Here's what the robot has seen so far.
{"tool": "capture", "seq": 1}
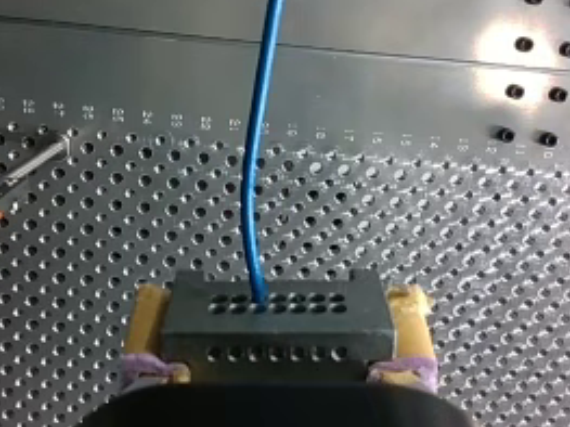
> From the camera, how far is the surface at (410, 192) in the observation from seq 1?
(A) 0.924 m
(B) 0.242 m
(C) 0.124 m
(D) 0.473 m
(D) 0.473 m
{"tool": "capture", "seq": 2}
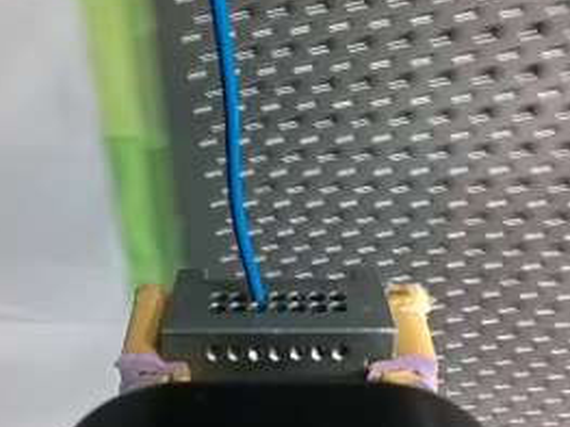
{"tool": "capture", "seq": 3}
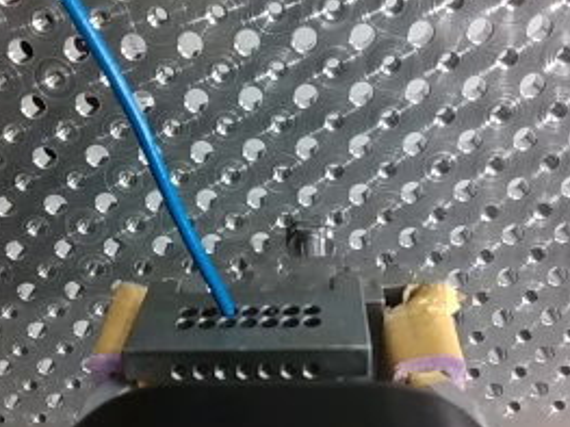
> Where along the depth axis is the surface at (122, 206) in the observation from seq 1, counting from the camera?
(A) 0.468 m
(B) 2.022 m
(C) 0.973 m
(A) 0.468 m
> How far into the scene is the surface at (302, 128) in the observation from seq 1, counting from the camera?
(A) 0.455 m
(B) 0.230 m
(A) 0.455 m
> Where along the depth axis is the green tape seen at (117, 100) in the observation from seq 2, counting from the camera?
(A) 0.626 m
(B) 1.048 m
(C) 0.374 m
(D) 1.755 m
(C) 0.374 m
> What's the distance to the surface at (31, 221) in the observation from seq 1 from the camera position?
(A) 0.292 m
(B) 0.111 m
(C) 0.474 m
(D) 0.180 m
(C) 0.474 m
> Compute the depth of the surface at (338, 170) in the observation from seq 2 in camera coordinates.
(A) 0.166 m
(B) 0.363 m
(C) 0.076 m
(B) 0.363 m
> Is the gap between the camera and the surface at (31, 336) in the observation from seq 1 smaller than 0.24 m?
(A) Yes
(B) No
(B) No
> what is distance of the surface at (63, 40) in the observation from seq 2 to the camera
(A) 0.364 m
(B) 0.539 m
(A) 0.364 m
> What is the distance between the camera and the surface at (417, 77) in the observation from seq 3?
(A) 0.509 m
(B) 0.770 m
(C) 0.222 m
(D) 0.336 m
(C) 0.222 m
